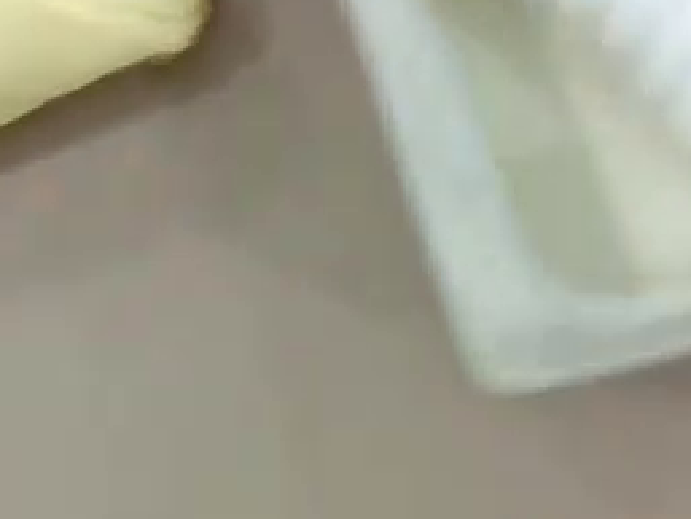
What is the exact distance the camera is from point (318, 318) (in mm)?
383

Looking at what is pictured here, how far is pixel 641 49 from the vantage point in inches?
13.39

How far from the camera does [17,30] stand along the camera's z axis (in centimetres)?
34.9

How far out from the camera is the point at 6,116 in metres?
0.381

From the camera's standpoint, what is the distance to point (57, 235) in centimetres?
40.1

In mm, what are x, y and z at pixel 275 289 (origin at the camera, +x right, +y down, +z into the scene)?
(-28, 12, 387)

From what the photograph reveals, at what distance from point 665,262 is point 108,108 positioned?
24.1 centimetres

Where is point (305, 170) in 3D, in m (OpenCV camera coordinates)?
(-0.016, -0.036, 0.396)

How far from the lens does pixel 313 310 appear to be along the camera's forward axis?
384 mm

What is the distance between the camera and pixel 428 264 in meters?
0.384

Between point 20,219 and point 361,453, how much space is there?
0.579ft

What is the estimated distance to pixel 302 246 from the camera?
0.390 meters

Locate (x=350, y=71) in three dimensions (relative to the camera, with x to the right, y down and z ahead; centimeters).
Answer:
(0.3, -7.9, 40.3)

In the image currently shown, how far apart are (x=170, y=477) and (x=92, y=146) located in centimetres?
14.5

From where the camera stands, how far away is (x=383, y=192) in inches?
15.39
